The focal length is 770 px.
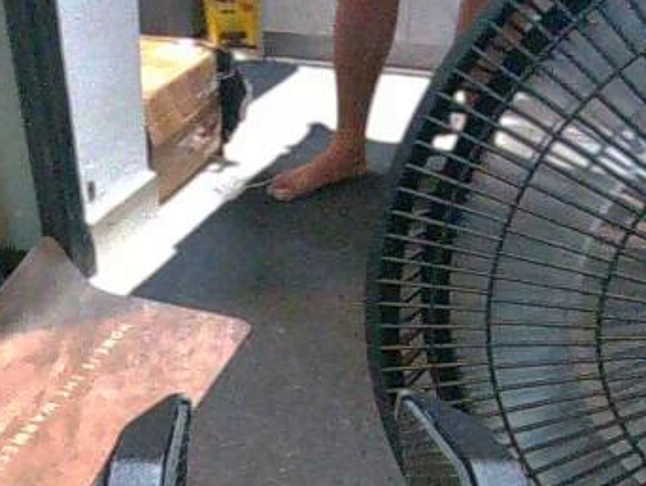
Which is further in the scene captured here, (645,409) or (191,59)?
(191,59)

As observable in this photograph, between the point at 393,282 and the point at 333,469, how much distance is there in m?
0.57

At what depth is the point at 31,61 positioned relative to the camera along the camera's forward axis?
971 mm

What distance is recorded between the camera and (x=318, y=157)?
56.06 inches

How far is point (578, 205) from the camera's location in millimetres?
293

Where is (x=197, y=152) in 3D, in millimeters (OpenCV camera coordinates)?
(-234, -167, 1420)

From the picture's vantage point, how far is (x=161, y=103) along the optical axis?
1282 millimetres

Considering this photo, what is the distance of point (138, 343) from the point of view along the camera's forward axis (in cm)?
99.0

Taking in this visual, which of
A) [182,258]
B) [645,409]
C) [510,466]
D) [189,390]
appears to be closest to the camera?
[510,466]

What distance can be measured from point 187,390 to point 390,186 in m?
0.68

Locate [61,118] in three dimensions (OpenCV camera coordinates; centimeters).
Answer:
(-35.3, -16.9, 101.7)

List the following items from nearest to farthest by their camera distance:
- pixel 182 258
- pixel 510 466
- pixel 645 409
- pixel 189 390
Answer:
1. pixel 510 466
2. pixel 645 409
3. pixel 189 390
4. pixel 182 258

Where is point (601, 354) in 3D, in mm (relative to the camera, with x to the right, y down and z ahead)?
(103, 43, 303)

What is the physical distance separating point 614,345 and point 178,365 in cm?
72.4

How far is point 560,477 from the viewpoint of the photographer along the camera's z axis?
30.4 centimetres

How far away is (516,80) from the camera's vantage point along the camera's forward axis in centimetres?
28.3

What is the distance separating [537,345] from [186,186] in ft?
3.79

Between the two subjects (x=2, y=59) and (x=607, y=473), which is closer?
(x=607, y=473)

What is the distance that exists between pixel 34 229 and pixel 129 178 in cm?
18.4

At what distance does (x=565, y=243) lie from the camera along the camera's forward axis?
0.30m

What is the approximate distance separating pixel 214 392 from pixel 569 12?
725 mm

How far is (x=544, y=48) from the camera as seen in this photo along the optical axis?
27.8cm

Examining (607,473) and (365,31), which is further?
(365,31)
